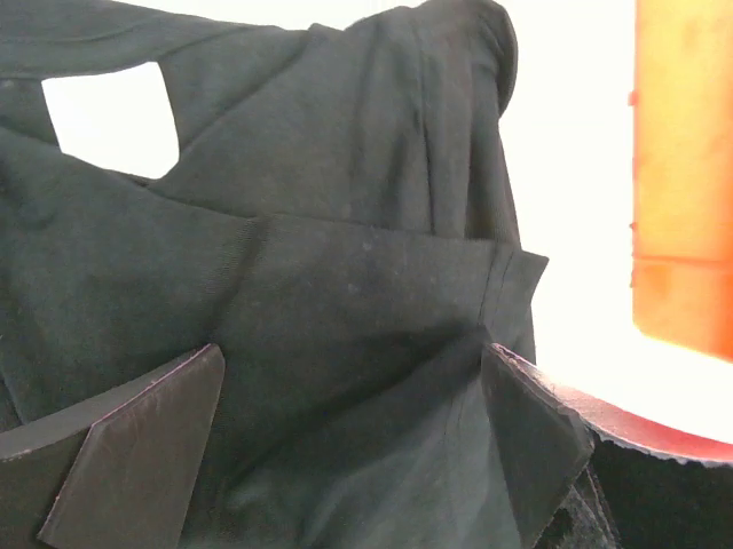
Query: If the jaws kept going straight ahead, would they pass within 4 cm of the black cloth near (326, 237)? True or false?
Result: True
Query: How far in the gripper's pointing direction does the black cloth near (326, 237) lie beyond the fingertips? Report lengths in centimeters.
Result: 2.7
